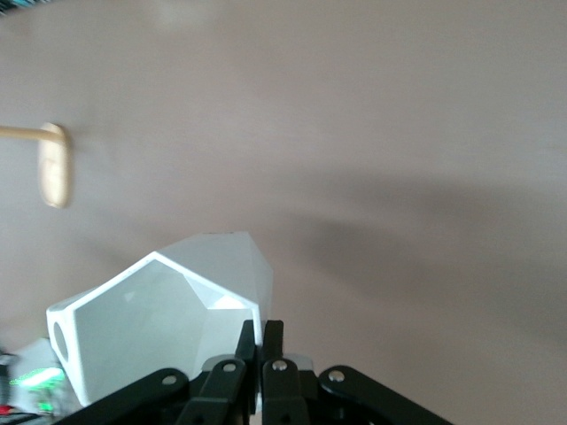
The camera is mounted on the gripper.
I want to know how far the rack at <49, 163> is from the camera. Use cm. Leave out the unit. 87.8
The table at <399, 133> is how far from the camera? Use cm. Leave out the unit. 37.2
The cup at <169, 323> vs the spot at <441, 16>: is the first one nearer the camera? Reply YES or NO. YES
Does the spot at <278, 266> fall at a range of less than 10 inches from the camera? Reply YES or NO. NO
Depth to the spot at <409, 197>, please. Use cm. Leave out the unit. 37.3
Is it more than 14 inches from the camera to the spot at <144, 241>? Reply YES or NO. YES
